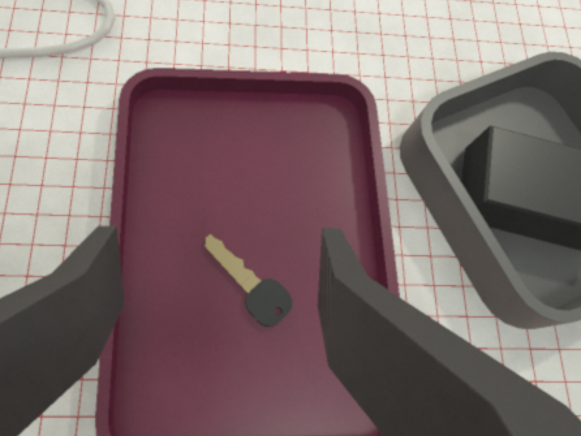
The distance between the lens and the tray @ (270, 215) is 25.1 cm.
The block @ (546, 189) sits 24.7 cm from the camera.
The depth of the key @ (255, 289) is 23.6 cm.
Along the camera's viewing axis, the point at (250, 337) is 23.2 cm out.
